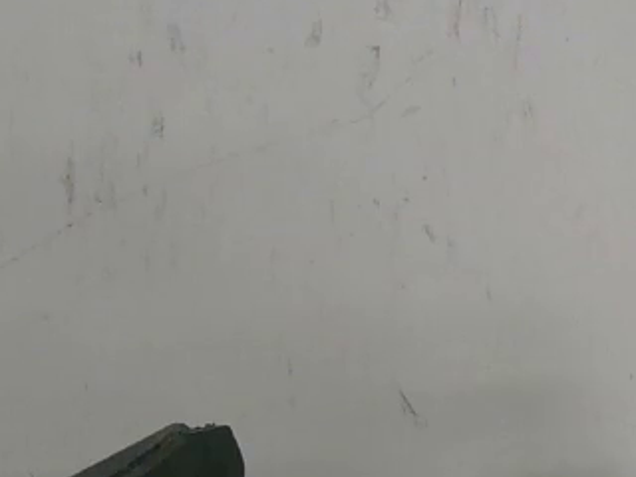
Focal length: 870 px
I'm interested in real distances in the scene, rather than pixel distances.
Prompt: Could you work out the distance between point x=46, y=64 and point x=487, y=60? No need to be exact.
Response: 5 inches

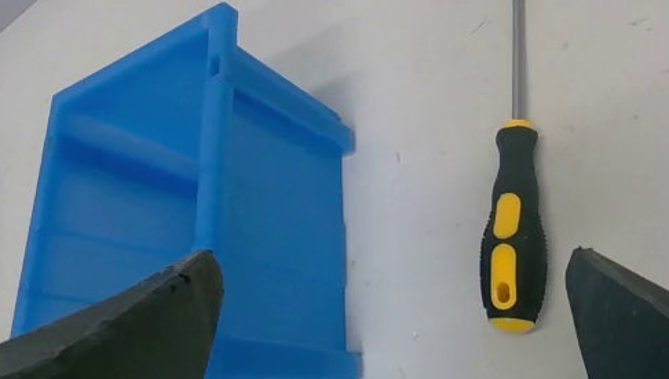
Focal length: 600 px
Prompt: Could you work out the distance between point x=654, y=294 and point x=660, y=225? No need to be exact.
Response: 6 inches

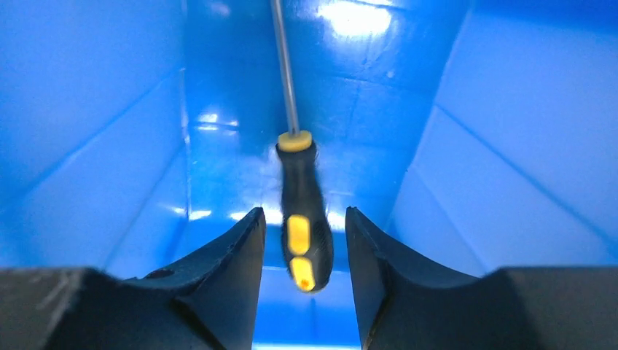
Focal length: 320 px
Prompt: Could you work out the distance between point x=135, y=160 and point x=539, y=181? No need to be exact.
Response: 6 inches

